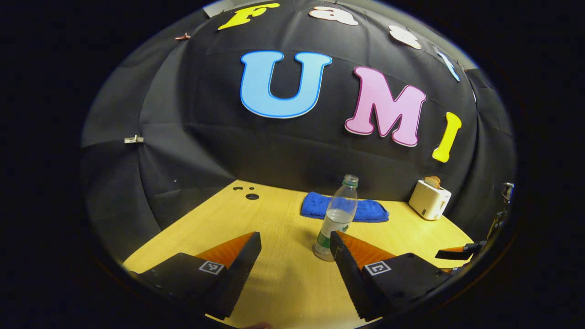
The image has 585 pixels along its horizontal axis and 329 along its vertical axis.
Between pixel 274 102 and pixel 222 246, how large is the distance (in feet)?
1.537

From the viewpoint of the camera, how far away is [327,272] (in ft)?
0.726

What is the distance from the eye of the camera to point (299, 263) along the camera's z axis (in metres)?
0.248

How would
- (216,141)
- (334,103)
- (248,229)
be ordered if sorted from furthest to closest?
(216,141) > (334,103) > (248,229)

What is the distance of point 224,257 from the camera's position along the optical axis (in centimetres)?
8.3

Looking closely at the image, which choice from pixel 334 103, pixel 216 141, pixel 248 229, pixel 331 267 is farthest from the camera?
pixel 216 141

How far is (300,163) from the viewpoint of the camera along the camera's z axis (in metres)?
0.541

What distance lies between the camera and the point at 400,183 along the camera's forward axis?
0.530 meters

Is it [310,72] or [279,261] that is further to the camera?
[310,72]

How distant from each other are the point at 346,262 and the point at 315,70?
1.763 ft

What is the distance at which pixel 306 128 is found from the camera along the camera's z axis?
18.75 inches

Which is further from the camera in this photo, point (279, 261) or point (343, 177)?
point (343, 177)

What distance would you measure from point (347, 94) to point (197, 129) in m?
0.599

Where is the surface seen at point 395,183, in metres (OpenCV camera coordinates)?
(0.461, 0.086, 0.534)

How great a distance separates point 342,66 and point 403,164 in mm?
502

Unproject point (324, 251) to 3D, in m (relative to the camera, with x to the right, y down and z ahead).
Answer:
(0.072, 0.212, 0.269)

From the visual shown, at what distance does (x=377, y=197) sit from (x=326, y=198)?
26.3cm

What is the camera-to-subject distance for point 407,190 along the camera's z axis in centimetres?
54.3

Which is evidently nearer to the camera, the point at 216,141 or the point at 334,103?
the point at 334,103

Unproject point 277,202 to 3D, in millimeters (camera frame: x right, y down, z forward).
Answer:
(-53, 144, 510)

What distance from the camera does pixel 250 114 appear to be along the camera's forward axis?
471 mm

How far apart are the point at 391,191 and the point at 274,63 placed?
0.761 m

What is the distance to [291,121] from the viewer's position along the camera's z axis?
0.471 meters
